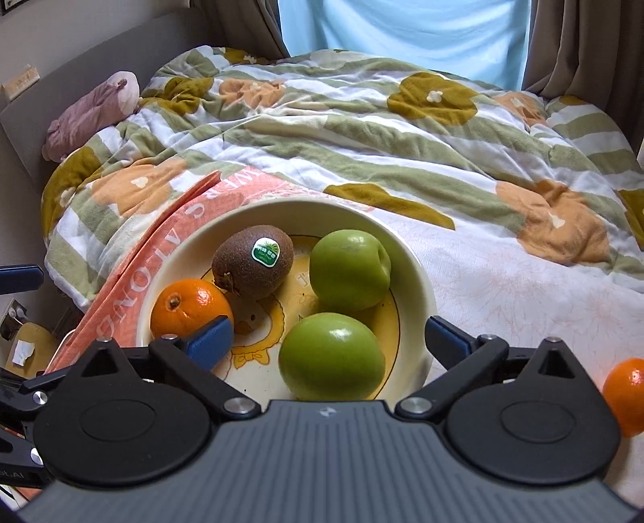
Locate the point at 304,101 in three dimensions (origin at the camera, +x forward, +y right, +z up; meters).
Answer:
(0.800, -0.062, 0.423)

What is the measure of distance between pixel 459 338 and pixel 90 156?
0.962 meters

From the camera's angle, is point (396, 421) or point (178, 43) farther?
point (178, 43)

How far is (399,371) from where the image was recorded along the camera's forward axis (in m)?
0.161

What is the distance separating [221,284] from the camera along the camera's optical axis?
194 mm

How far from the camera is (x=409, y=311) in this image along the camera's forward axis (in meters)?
0.184

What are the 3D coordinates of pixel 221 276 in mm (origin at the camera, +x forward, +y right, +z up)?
(192, -69, -20)

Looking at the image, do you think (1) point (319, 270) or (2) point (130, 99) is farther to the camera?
(2) point (130, 99)

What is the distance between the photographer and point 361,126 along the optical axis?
2.195 ft

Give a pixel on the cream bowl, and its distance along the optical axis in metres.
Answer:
[417,282], 0.183 metres

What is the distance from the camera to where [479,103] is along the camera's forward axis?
0.643 meters

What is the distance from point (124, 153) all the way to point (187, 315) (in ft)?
2.555

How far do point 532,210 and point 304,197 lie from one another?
1.541 feet

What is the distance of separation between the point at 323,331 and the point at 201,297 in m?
0.091

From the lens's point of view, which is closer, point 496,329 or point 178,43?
point 496,329

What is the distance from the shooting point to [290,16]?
114.9 cm

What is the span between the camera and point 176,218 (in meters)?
0.278

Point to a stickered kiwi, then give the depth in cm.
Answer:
(253, 267), 18.8 cm

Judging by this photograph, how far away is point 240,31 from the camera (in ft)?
3.716
